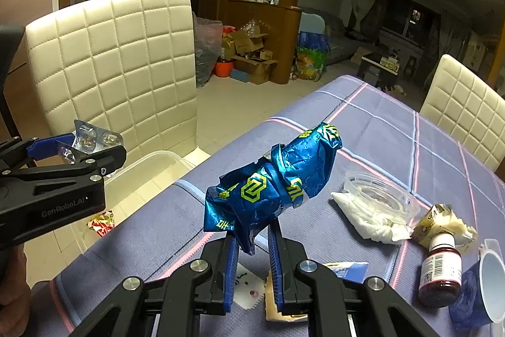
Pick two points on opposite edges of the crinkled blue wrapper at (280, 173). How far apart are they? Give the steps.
Actual size ≈ 7.2 cm
Edge pixels: (219, 231), (333, 125)
Apparent size = √((333 − 219)² + (231 − 125)²) = 156 px
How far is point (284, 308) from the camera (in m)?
0.062
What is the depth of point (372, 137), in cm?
31.1
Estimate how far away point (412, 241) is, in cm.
18.3
